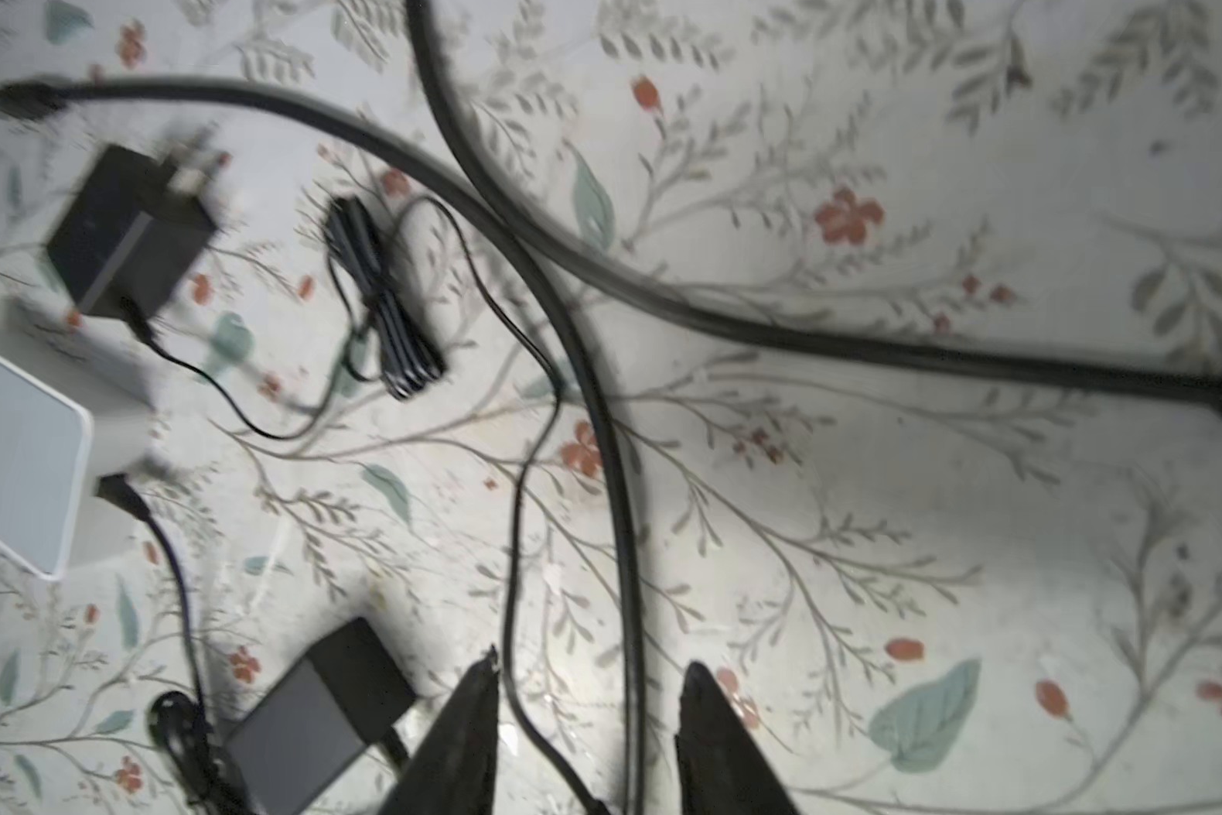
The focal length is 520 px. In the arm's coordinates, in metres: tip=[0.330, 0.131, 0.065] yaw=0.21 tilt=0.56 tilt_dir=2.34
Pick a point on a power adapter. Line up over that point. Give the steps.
Power adapter: pixel (128, 241)
Spot straight below the gripper: (646, 581)
Offset right in the picture ≈ -0.176 m
Offset up in the picture ≈ 0.099 m
Picture right, in the arm's axes = (cos(yaw), sin(yaw)) = (cos(0.21), sin(0.21)) = (0.978, 0.208)
Picture up, in the arm's axes = (-sin(yaw), cos(yaw)) = (-0.208, 0.978)
Move = offset right × picture right + offset up × picture up = -0.176 × (0.978, 0.208) + 0.099 × (-0.208, 0.978) = (-0.193, 0.060) m
Target = tip + move = (0.330, 0.131) + (-0.193, 0.060) = (0.137, 0.191) m
Distance to move = √((-0.193)² + 0.060²) = 0.202 m
Lined up to begin with (within 0.02 m)? 0.202 ≥ 0.02, so no
